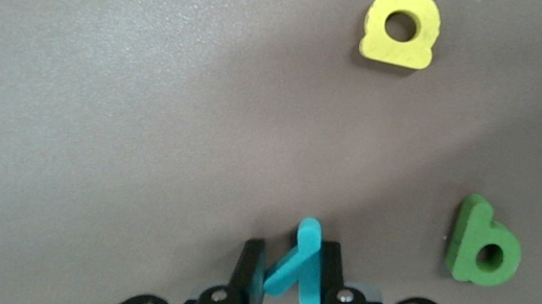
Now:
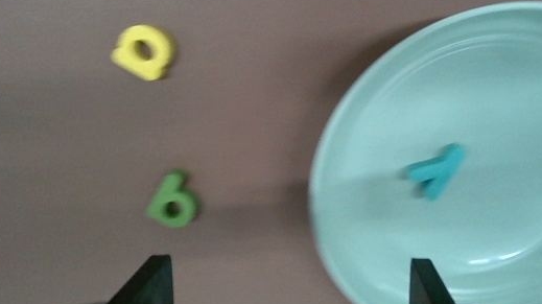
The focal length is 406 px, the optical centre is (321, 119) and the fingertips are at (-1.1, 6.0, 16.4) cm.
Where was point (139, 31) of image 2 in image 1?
out of view
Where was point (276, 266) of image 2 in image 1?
out of view
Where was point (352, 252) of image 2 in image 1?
out of view
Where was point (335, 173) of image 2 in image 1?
out of view
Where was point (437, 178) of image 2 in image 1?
out of view
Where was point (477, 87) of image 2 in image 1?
out of view
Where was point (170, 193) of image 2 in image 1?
[486, 230]
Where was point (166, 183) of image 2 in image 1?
[475, 215]
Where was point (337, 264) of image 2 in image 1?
out of view
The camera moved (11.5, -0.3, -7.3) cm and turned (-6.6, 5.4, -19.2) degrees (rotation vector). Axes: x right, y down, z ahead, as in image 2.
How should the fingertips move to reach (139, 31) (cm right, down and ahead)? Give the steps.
In image 1: out of view, so can't triangulate
Depth ≈ 20.2 cm
Right of the camera = (x − centre x) × depth ÷ focal length = (139 − 321) × 20.2 ÷ 406 = -9.1 cm
Down from the camera = (y − centre y) × depth ÷ focal length = (31 − 119) × 20.2 ÷ 406 = -4.4 cm
From the fingertips = (right, down, depth) − fingertips = (-9.1, -4.4, 20.2) − (-1.1, 6.0, 16.4) = (-8.0, -10.4, 3.8) cm
Between the fingers? no
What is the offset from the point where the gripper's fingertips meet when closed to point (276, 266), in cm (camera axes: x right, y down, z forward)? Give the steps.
In image 1: out of view, so can't triangulate
Depth ≈ 25.4 cm
Right of the camera = (x − centre x) × depth ÷ focal length = (276 − 321) × 25.4 ÷ 406 = -2.8 cm
Down from the camera = (y − centre y) × depth ÷ focal length = (266 − 119) × 25.4 ÷ 406 = 9.2 cm
From the fingertips = (right, down, depth) − fingertips = (-2.8, 9.2, 25.4) − (-1.1, 6.0, 16.4) = (-1.7, 3.2, 9.0) cm
Between the fingers? no
